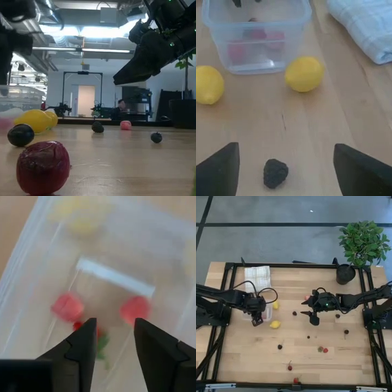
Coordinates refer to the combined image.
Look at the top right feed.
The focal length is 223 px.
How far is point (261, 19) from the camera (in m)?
0.324
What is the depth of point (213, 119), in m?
0.261
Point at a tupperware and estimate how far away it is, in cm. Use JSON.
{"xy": [256, 30], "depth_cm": 24.0}
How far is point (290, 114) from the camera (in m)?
0.265
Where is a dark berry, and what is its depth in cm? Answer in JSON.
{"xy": [276, 173], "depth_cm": 20.9}
